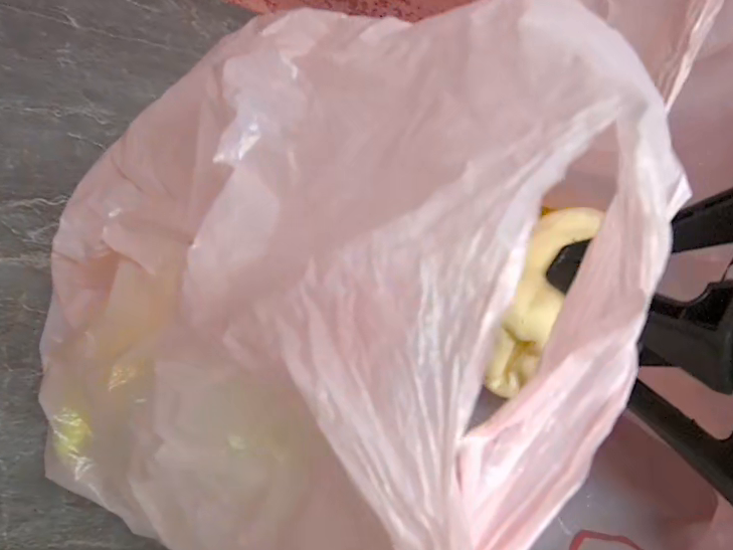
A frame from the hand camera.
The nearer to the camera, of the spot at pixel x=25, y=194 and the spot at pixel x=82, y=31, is the spot at pixel x=25, y=194.
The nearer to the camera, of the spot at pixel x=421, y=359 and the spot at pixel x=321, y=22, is the spot at pixel x=421, y=359.
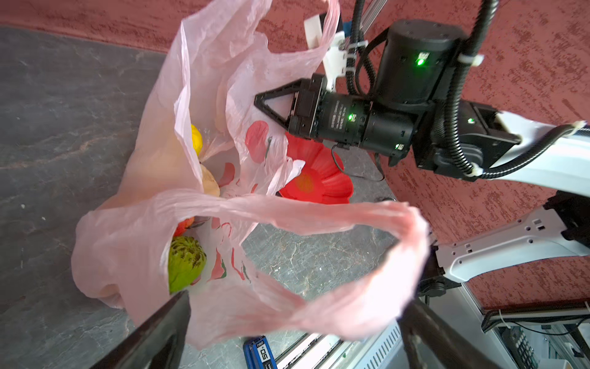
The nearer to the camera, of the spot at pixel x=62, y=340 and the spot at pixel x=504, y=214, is the spot at pixel x=62, y=340.
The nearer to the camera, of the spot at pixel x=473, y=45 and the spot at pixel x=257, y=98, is the spot at pixel x=473, y=45.
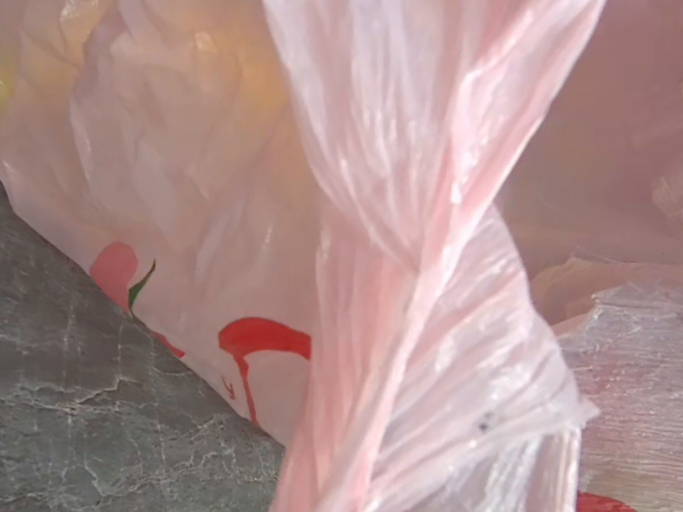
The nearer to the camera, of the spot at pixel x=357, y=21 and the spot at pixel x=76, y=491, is the spot at pixel x=357, y=21.
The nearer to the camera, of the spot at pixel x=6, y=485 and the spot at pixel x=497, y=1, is the spot at pixel x=497, y=1.
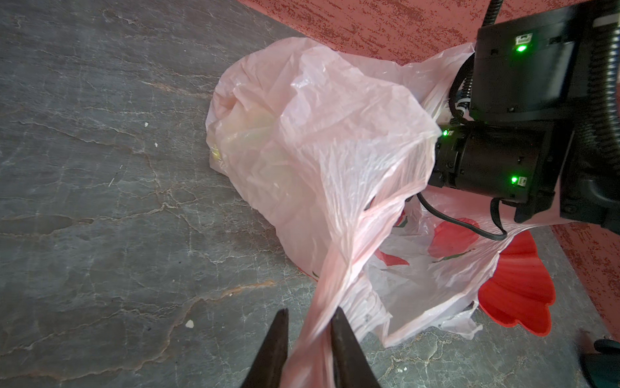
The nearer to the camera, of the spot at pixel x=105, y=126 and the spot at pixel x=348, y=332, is the spot at pixel x=348, y=332.
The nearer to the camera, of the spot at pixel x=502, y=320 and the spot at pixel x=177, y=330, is the spot at pixel x=177, y=330.
